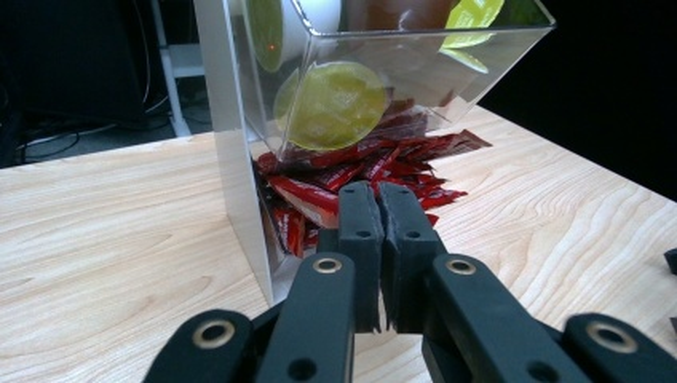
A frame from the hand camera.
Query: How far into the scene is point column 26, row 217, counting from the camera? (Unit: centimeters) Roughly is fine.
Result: 31 cm or so.
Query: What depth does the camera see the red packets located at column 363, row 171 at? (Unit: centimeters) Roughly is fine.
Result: Close to 20 cm.
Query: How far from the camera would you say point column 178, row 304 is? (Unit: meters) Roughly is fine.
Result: 0.25 m.
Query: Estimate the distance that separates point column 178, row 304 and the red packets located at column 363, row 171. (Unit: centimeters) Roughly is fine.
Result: Best guess: 17 cm.
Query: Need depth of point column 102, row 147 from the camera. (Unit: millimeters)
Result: 1538 mm from the camera.
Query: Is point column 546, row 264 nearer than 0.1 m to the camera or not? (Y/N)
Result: N.
